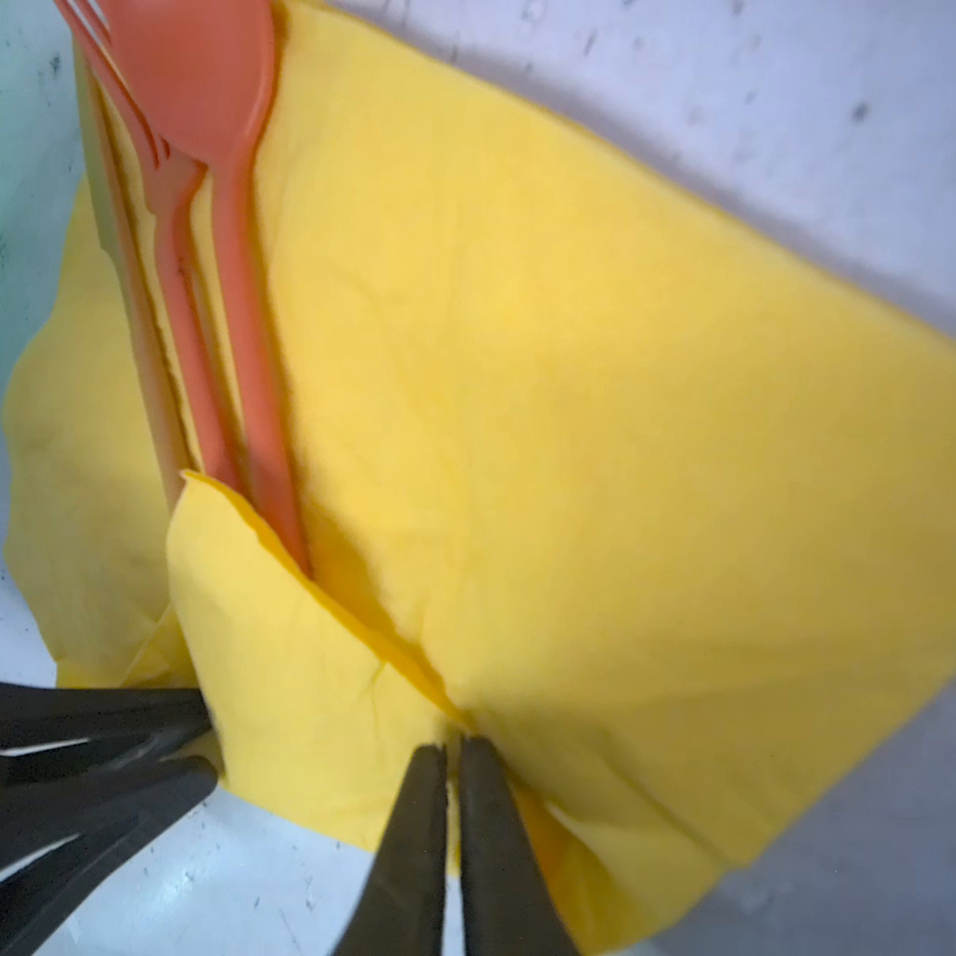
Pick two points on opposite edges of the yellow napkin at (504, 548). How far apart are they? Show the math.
Real span ~ 12.9 cm
Edges: (342, 839), (699, 200)
Apparent span = sqrt((699 - 342)**2 + (839 - 200)**2) = 732 px
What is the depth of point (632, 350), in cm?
7.2
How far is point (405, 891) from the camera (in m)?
0.06
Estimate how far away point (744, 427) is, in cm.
6.7
